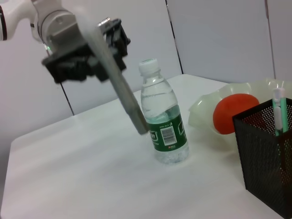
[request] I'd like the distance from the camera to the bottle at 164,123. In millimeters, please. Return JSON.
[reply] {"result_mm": 436}
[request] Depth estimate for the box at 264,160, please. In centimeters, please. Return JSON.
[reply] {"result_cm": 30.1}
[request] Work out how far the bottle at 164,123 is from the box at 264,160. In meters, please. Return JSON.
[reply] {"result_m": 0.172}
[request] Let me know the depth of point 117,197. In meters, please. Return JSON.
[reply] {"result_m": 0.429}
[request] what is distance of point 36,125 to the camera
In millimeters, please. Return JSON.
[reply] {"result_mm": 868}
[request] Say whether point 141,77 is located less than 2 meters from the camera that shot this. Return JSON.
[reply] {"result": true}
